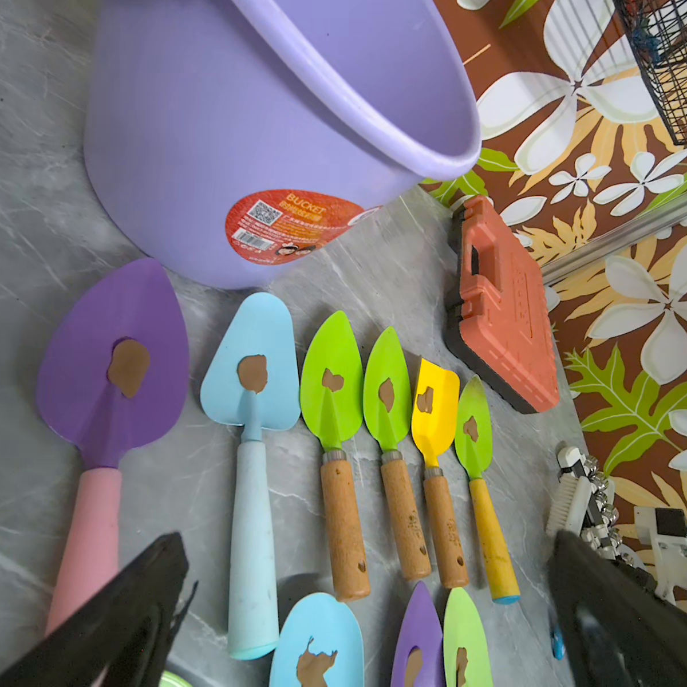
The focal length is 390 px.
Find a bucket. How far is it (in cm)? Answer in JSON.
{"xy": [269, 115], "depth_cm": 14.8}
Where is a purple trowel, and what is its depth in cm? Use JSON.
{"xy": [418, 654], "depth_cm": 28.0}
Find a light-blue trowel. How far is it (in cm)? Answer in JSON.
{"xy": [250, 382], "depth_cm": 26.8}
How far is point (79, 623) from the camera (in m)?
0.067
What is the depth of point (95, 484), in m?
0.182
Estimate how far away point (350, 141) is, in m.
0.151
